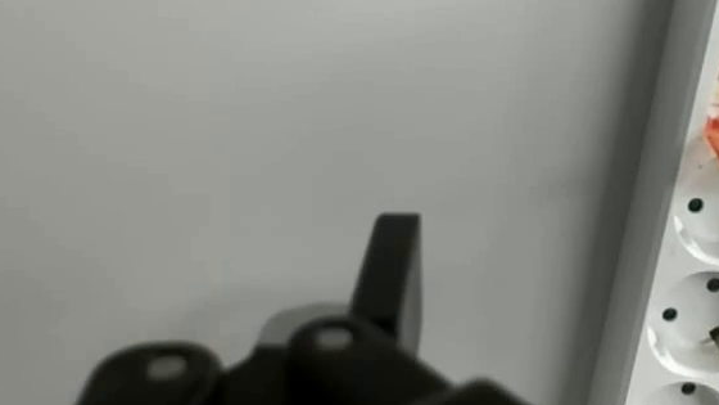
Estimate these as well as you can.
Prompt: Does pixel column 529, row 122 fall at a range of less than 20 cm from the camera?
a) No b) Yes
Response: a

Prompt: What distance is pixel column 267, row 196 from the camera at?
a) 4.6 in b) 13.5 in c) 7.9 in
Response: b

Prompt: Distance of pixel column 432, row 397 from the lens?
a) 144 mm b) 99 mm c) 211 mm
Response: b

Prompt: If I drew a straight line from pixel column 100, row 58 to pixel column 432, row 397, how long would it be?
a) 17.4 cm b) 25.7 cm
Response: b

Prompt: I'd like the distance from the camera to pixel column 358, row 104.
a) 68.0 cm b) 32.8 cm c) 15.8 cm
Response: b

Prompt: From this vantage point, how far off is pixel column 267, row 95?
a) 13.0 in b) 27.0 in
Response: a

